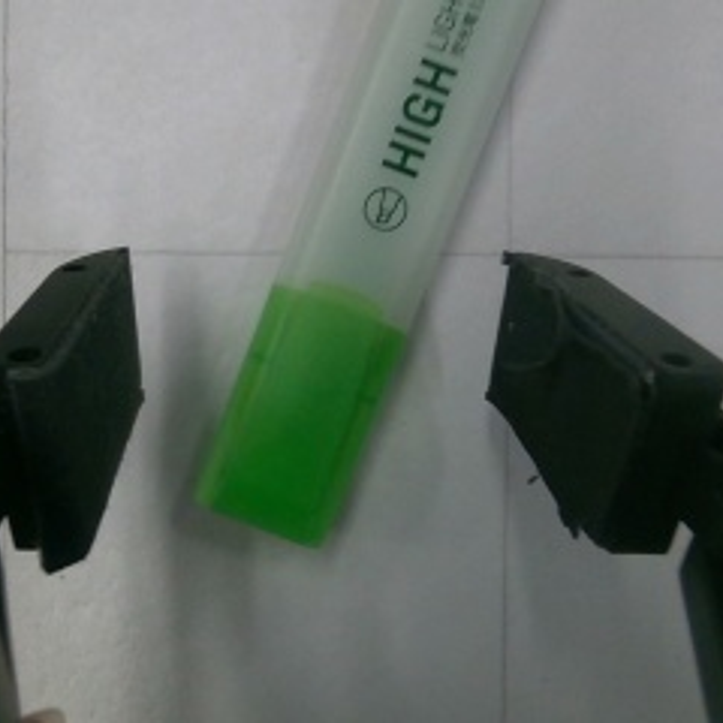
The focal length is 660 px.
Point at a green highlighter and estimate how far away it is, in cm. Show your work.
Pixel: (444, 49)
Edges: (299, 224), (430, 277)
Size in the image = √((430 − 299)² + (277 − 224)²) = 141 px
Physical size ≈ 2.3 cm
Distance = focal length × physical size ÷ size in the image = 660 × 2.3 ÷ 141 = 10.8 cm
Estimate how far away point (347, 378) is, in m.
0.106
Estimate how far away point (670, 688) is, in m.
0.119
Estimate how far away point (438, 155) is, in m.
0.103
